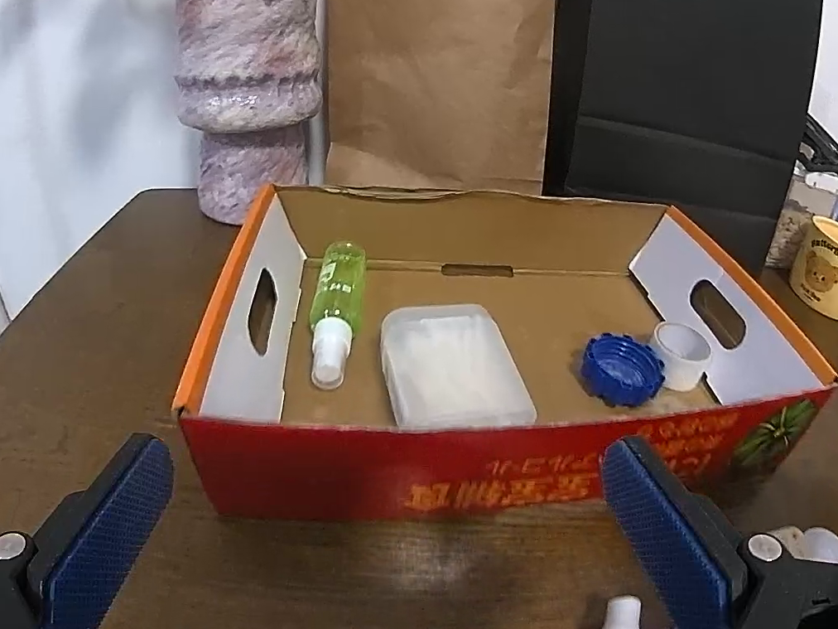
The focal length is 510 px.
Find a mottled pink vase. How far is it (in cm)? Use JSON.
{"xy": [248, 48], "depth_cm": 35.1}
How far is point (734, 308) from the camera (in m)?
0.283
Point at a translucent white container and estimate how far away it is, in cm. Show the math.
Pixel: (451, 374)
Opposite edges: (382, 370), (514, 364)
Size in pixels = √((514 − 382)² + (370 − 364)²) = 132 px
True size ≈ 6.7 cm
Distance = focal length × true size / size in pixels = 510 × 6.7 / 132 = 25.9 cm
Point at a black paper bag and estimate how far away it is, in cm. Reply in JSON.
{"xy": [695, 41], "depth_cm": 33.4}
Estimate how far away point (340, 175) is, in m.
0.467
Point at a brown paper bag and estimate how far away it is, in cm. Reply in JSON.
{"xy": [437, 33], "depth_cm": 39.6}
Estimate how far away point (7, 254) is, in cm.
60.9
